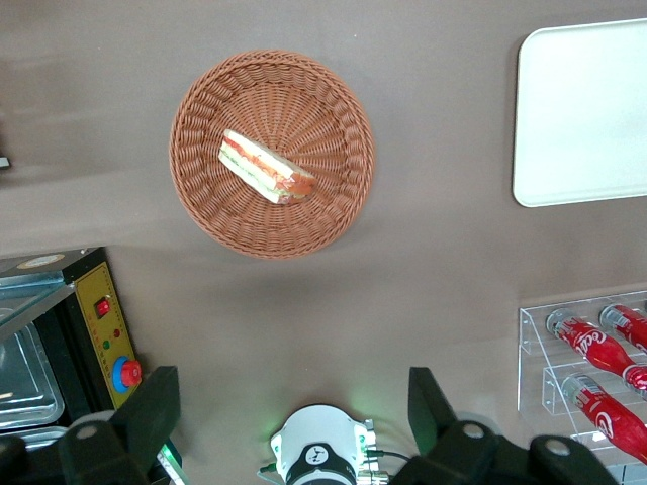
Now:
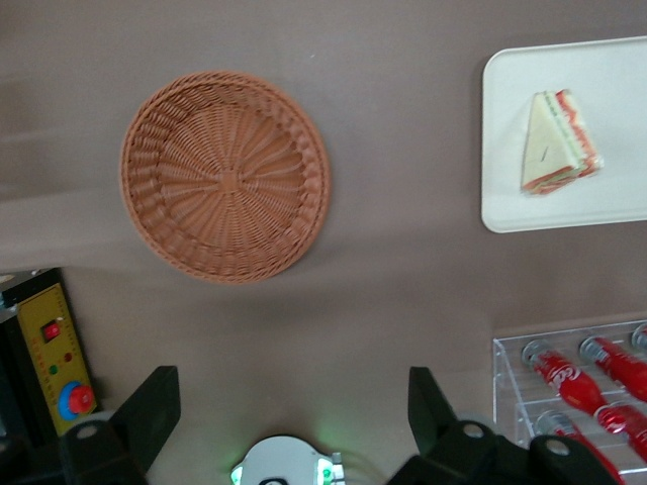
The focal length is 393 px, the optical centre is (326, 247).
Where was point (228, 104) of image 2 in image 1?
[273, 83]
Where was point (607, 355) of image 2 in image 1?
[627, 321]
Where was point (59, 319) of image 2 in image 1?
[107, 297]
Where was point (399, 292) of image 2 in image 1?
[433, 265]
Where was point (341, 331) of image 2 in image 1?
[376, 304]
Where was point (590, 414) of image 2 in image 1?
[619, 373]
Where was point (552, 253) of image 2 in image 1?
[577, 226]
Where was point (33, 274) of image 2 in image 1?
[83, 253]
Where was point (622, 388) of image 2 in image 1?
[642, 351]
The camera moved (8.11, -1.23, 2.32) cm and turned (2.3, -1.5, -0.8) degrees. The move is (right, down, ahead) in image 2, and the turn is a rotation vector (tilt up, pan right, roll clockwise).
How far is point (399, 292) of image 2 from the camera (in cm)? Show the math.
Match in image 1: (433, 265)
Lens distortion: small
Without the rotation = (433, 265) rotated by (-2.3, 1.5, 0.8) degrees = (444, 283)
Disparity in x = 444 − 399 = 45 px
Pixels from centre = 444 − 326 = 118 px
Depth = (focal length × move right − pixels from centre × move ahead) ÷ disparity = (393 × 8.11 − 118 × 2.32) ÷ 45 = (3187.23 − 273.76) ÷ 45 = 2913.47 ÷ 45 = 64.7 cm
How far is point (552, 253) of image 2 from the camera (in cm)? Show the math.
Match in image 1: (577, 226)
Lens distortion: small
Without the rotation = (577, 226) rotated by (-2.3, 1.5, 0.8) degrees = (592, 245)
Disparity in x = 592 − 552 = 40 px
Pixels from centre = 592 − 326 = 266 px
Depth = (focal length × move right − pixels from centre × move ahead) ÷ disparity = (393 × 8.11 − 266 × 2.32) ÷ 40 = (3187.23 − 617.12) ÷ 40 = 2570.11 ÷ 40 = 64.3 cm
